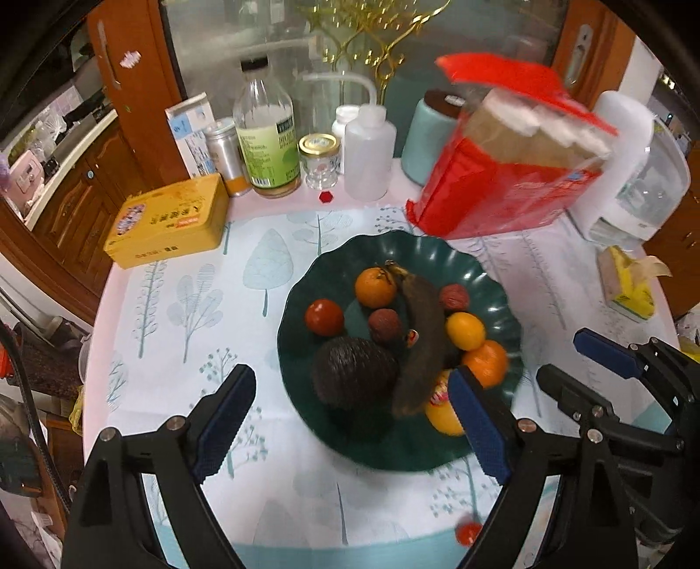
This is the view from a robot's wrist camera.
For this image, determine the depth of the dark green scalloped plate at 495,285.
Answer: 26 cm
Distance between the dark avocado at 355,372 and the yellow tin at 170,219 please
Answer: 28 cm
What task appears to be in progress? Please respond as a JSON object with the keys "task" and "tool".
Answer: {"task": "handling items in or around a dish on a table", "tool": "gripper"}
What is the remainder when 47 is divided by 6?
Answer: Five
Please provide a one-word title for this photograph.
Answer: Fruit
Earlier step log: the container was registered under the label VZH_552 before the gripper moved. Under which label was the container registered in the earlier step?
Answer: VZH_552
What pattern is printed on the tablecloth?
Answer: Trees and leafy plants
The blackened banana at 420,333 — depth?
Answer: 22 cm
